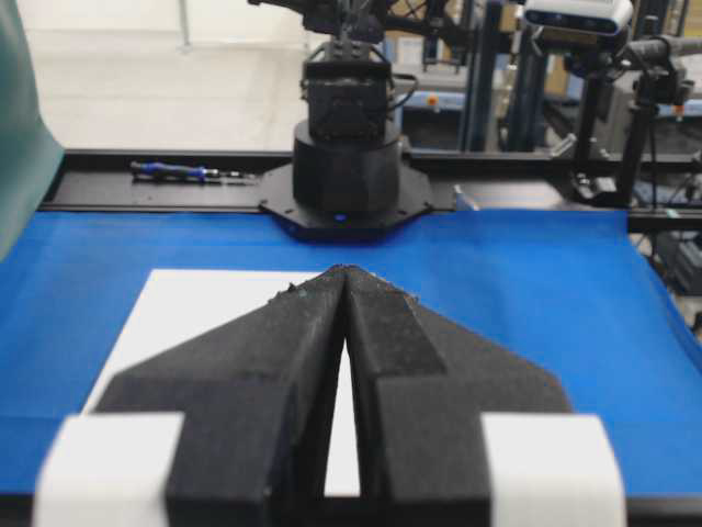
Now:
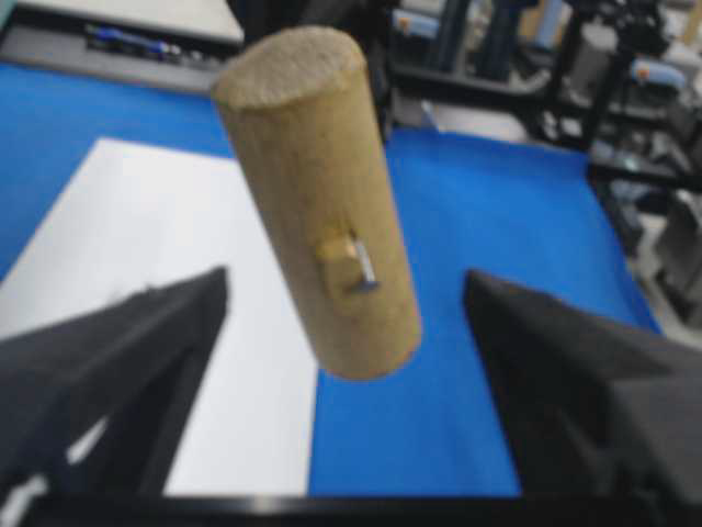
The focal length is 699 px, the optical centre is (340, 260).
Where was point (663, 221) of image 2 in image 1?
out of view
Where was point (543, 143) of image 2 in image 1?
[580, 204]
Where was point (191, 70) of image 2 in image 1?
[232, 188]
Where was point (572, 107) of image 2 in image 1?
[604, 163]
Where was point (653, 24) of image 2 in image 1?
[668, 75]
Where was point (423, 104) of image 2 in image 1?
[456, 186]
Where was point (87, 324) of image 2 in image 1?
on the gripper
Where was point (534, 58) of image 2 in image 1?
[567, 112]
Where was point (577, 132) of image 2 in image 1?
[613, 188]
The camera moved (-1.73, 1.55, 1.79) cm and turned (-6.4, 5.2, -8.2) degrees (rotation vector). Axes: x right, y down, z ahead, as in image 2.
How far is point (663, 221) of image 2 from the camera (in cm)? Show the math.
Same point in image 1: out of view, so can't triangulate
Estimated depth ≈ 200.5 cm
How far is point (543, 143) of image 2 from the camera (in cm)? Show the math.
Same point in image 1: (580, 204)
Lens distortion: small
With the camera's turn undone = (580, 204) rotated by (6.4, -5.2, 8.2) degrees = (525, 157)
Disparity in x = 525 - 543 = -18 px
Pixels from centre = 525 - 340 = 185 px
Depth = (focal length * move right - pixels from centre * move ahead) / disparity = (699 * (-1.73) - 185 * 1.79) / (-18) = (-1209.27 - 331.15) / (-18) = -1540.42 / (-18) = 85.6 cm
